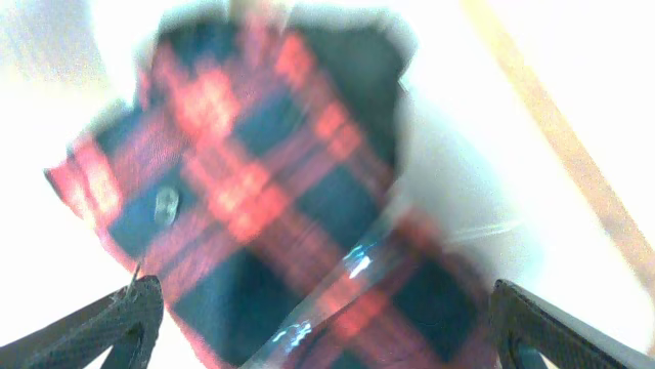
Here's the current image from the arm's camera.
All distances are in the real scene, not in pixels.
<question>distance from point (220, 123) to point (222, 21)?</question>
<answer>About 7.2 cm.</answer>
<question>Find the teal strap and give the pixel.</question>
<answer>No teal strap visible.</answer>
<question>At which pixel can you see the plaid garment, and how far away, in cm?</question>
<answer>(277, 195), 19.7 cm</answer>
